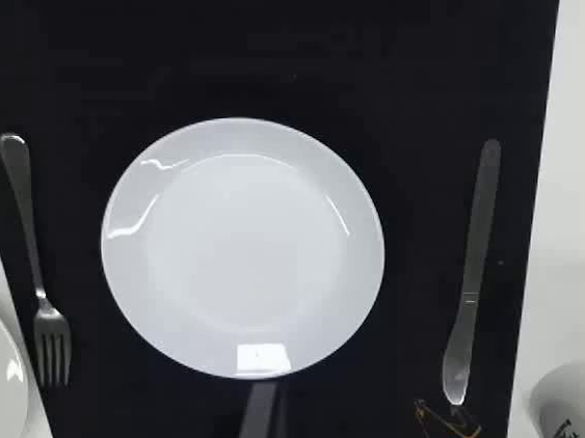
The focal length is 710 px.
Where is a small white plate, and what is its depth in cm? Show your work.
Location: (243, 251)
Opposite edges: (101, 249), (384, 249)
Size in the image = 384 - 101 = 283 px
Physical size: about 19.0 cm
Depth = focal length * physical size / size in the image = 710 * 19.0 / 283 = 47.7 cm
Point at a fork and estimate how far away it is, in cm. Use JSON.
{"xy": [31, 251], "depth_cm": 48.2}
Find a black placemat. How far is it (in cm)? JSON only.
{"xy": [325, 45], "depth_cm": 43.1}
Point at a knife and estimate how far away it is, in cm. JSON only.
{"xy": [475, 272], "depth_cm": 51.3}
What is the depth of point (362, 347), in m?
0.540
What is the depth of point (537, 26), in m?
0.432
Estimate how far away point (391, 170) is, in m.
0.472
